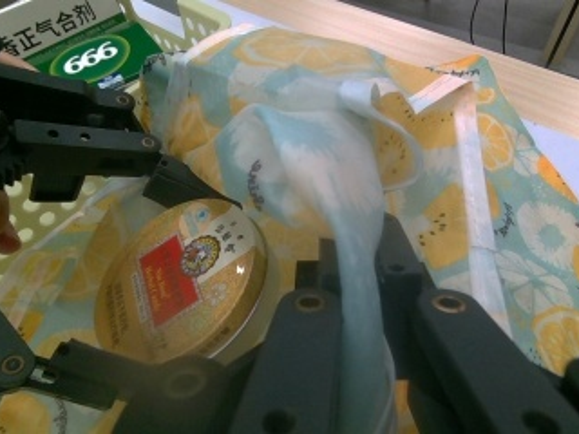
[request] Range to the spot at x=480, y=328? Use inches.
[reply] approx. 2.4 in
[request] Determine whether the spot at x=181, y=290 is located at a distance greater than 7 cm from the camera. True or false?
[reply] true
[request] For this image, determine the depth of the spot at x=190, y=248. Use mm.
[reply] approx. 153 mm
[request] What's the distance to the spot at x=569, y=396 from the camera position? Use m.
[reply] approx. 0.052 m
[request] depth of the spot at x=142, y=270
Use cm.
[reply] approx. 15.6 cm
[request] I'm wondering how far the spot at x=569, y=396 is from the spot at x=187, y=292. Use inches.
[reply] approx. 4.6 in
